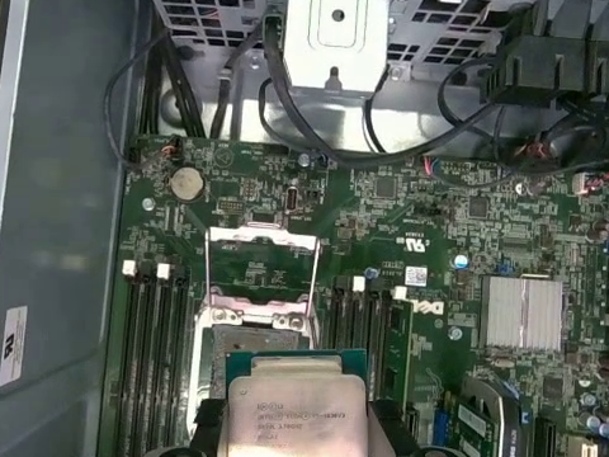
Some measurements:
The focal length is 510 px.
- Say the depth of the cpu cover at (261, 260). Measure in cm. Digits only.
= 31.0
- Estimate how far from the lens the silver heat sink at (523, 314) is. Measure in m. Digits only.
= 0.306
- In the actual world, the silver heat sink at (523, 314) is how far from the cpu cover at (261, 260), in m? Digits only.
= 0.159
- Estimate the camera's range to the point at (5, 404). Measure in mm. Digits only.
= 192
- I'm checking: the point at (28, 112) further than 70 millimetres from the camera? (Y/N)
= Y
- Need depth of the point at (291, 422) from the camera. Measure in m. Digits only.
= 0.153
